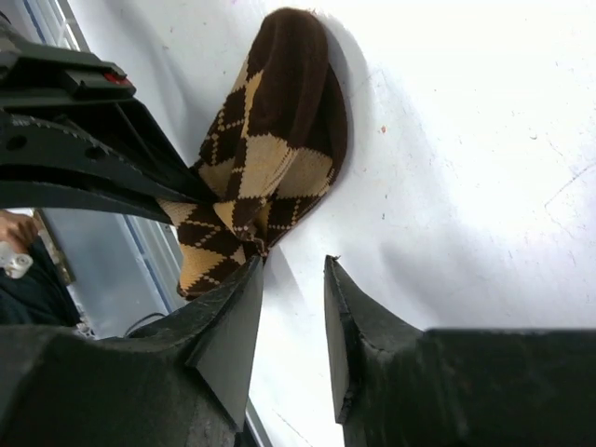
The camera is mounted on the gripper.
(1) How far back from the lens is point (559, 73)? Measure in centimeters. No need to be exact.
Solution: 11cm
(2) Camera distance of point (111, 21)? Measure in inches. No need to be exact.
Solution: 11in
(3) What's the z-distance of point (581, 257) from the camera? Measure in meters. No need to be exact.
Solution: 0.12m
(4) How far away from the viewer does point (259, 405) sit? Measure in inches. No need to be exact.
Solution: 13in
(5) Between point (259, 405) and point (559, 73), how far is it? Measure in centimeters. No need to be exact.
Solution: 33cm
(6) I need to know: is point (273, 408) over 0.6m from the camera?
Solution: nope
